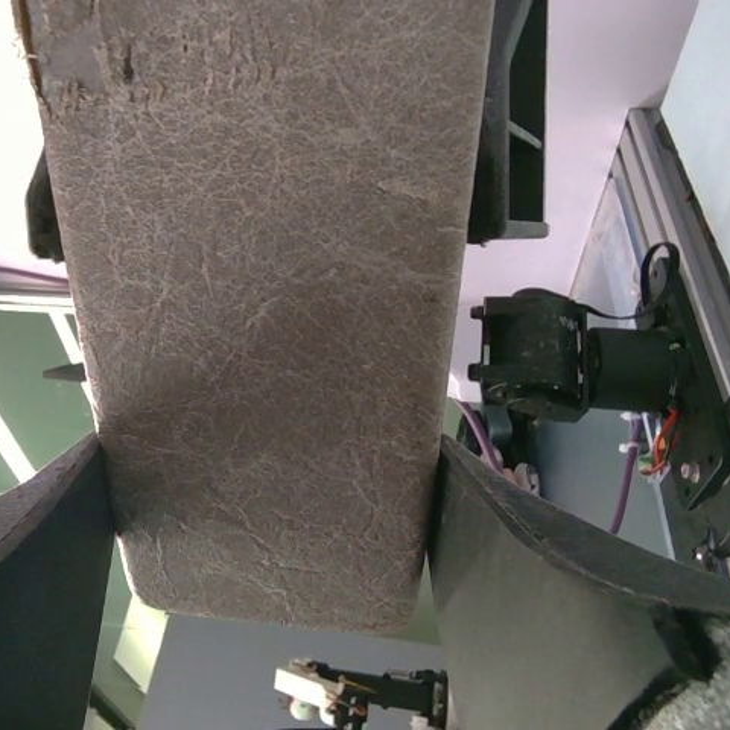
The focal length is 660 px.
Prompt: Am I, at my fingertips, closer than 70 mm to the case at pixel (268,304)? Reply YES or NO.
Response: YES

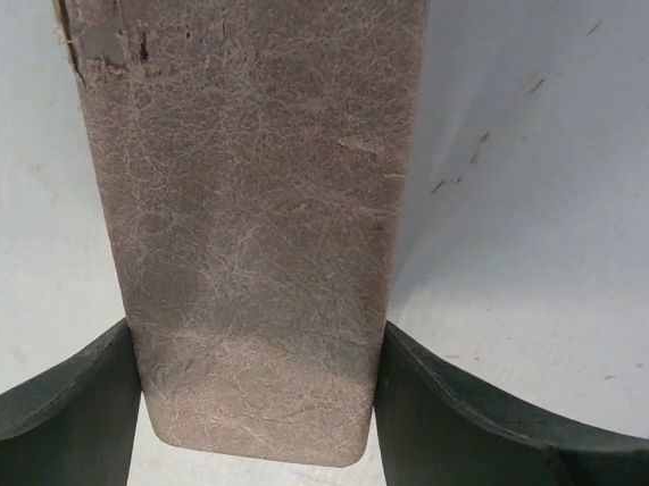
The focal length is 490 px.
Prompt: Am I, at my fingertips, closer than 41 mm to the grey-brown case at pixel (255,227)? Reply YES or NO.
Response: NO

